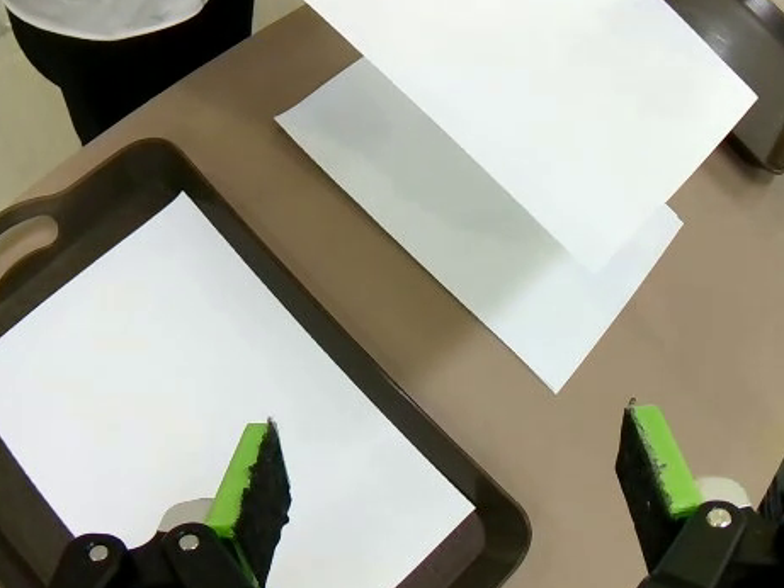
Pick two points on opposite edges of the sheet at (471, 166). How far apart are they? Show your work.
Actual span ≈ 29.8 cm
Opposite edges: (362, 61), (621, 310)
Span in the image = √((621 − 362)² + (310 − 61)²) = 359 px
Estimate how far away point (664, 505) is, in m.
0.099
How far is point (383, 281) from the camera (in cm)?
43.9
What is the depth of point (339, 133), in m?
0.475
